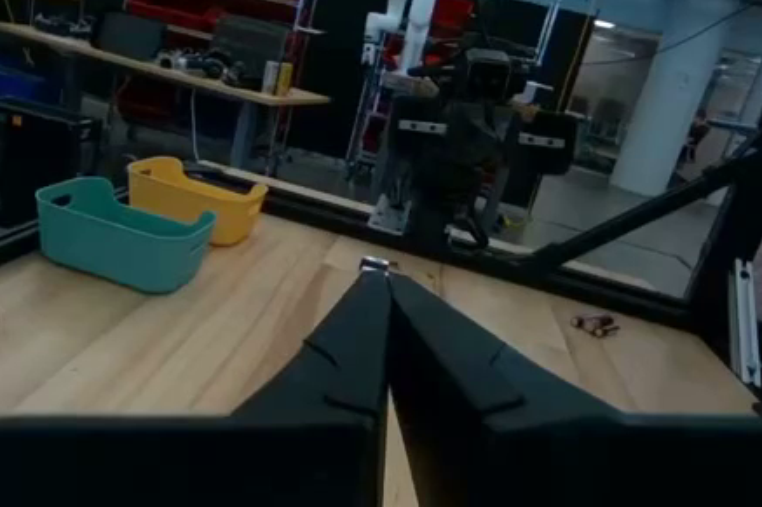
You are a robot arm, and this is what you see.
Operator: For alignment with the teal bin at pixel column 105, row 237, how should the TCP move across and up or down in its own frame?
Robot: 20.9 cm to the left, then 14.4 cm down
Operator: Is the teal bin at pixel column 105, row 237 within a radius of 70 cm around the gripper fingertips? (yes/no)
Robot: Yes
